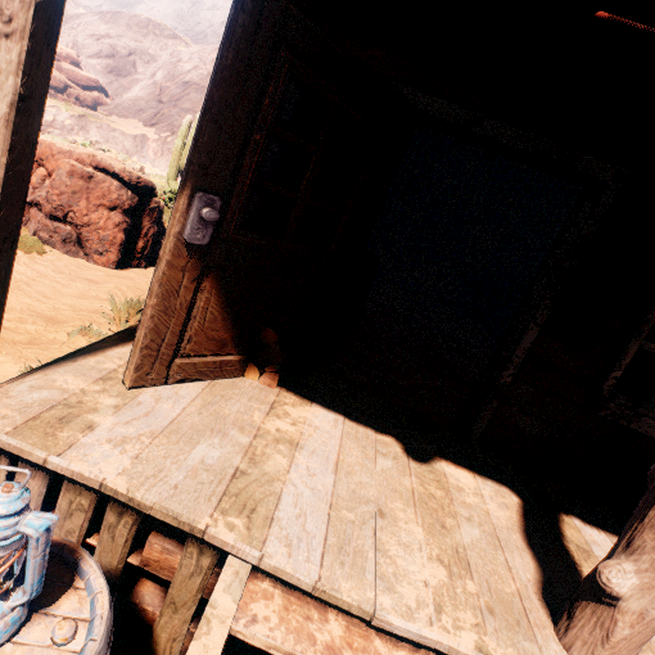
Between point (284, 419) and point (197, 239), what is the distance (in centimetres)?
127

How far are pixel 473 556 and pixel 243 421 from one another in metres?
1.43

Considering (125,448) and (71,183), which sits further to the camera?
(71,183)

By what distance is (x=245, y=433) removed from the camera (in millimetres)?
2398

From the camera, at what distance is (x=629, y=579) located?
176 cm

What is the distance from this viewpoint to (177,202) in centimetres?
205

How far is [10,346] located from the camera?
12.1 feet

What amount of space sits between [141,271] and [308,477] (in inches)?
225

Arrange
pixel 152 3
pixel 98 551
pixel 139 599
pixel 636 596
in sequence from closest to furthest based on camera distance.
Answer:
1. pixel 636 596
2. pixel 98 551
3. pixel 139 599
4. pixel 152 3

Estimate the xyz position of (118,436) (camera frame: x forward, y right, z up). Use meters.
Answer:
(1.98, -1.02, -0.52)

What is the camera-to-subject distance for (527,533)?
2634mm

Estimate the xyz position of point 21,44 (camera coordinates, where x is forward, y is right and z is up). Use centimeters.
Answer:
(141, -113, 104)

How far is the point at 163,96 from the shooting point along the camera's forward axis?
37761 millimetres

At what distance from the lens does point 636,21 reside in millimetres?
2697

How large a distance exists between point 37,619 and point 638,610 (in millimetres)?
2183

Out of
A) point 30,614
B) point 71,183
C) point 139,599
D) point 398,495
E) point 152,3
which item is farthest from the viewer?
point 152,3

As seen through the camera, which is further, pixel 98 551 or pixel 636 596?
pixel 98 551

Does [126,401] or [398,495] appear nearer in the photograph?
[126,401]

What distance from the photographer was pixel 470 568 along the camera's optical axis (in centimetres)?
216

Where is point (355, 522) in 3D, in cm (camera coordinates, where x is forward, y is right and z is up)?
(214, 13, -97)

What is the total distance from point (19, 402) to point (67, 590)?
3.31 ft

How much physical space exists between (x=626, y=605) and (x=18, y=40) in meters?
3.21

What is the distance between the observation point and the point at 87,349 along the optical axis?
2.55m
